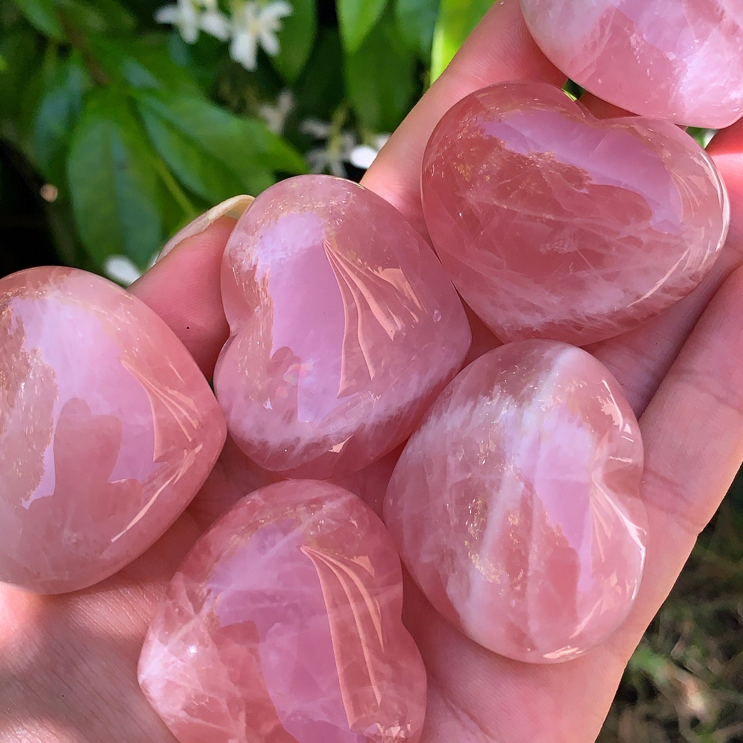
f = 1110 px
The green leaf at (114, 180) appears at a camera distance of 21.1 centimetres.
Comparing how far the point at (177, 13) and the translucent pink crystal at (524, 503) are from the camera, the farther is the point at (177, 13).
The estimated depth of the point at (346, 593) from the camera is 16.4 centimetres.
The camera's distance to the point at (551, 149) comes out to 17.1 centimetres.
